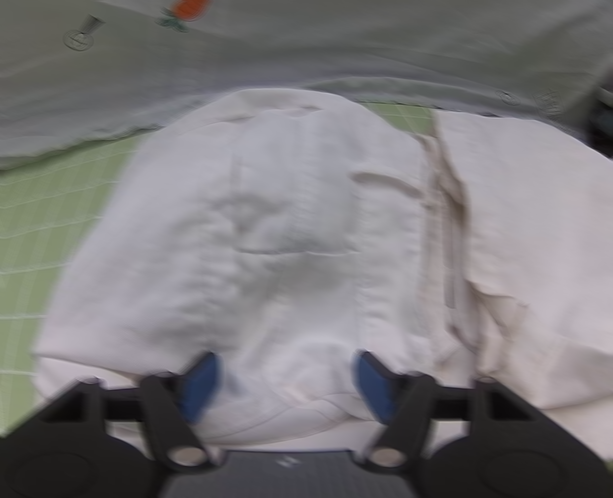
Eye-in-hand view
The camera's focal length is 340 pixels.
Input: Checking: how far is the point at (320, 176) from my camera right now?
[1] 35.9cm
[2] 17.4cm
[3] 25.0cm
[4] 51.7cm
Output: 2
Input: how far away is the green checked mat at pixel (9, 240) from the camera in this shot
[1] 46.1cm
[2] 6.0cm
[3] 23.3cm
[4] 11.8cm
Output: 3
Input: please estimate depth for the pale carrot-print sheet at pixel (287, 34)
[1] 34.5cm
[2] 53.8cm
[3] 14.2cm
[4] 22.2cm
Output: 1
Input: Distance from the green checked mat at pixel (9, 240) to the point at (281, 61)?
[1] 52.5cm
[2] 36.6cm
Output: 2
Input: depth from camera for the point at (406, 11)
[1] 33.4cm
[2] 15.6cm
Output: 1
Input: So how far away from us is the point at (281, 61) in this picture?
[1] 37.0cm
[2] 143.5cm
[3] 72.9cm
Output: 1
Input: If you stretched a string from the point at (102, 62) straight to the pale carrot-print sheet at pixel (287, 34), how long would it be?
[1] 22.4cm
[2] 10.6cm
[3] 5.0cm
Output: 1
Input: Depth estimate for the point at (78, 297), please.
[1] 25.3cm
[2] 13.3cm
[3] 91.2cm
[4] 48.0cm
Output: 2
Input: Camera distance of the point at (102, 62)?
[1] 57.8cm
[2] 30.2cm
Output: 2
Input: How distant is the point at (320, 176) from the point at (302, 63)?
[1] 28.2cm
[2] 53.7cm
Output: 1
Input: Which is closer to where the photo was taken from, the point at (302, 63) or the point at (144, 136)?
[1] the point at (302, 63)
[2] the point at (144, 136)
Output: 2
